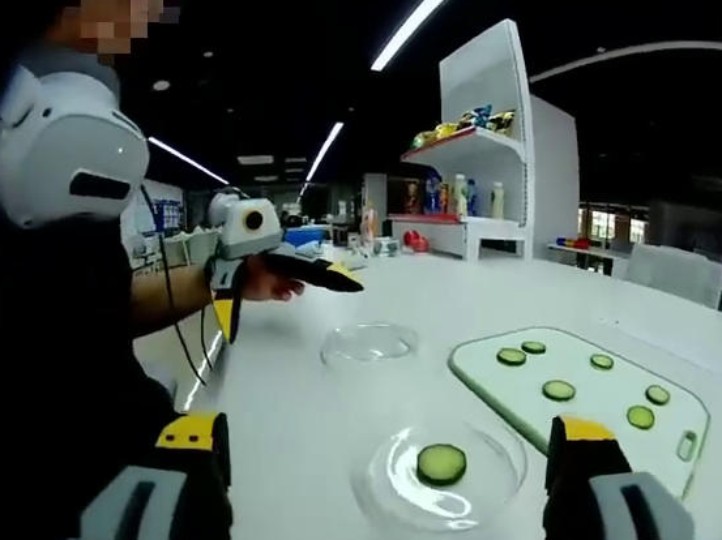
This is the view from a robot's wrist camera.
Question: What's the depth to pixel (x=549, y=405)? Measure in cm.
Answer: 16.7 cm

Question: What's nearer the camera in this picture, pixel (x=465, y=431) or pixel (x=533, y=372)?
Answer: pixel (x=465, y=431)

Question: Compute the depth of pixel (x=598, y=437) in camera coordinates. Measure in cm.
Answer: 5.3 cm

Question: pixel (x=529, y=227) or pixel (x=381, y=461) nearer to camera
Answer: pixel (x=381, y=461)

Question: What is the distance between pixel (x=159, y=198) and pixel (x=549, y=405), measured point to point? Measure in cm.
Answer: 800.4 cm

